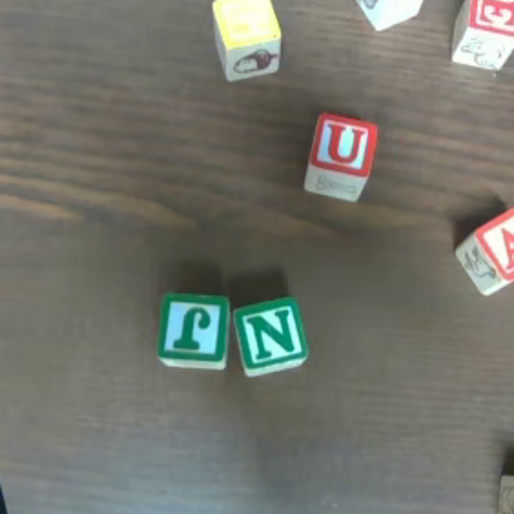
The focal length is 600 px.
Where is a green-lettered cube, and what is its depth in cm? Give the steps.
Pixel: (197, 314)
Edge pixels: (191, 366), (196, 295)
Apparent size = √((196 − 191)² + (366 − 295)²) = 71 px
Actual size ≈ 3.2 cm
Distance from the camera = focal length × actual size ÷ apparent size = 600 × 3.2 ÷ 71 = 27.0 cm
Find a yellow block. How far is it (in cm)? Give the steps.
Pixel: (245, 13)
Edge pixels: (220, 25), (273, 14)
Apparent size = √((273 − 220)² + (25 − 14)²) = 54 px
Actual size ≈ 2.8 cm
Distance from the camera = focal length × actual size ÷ apparent size = 600 × 2.8 ÷ 54 = 31.1 cm
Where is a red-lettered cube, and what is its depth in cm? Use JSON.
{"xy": [503, 248], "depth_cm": 28.6}
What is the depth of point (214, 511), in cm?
27.8
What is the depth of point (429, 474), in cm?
28.9
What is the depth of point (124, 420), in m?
0.28
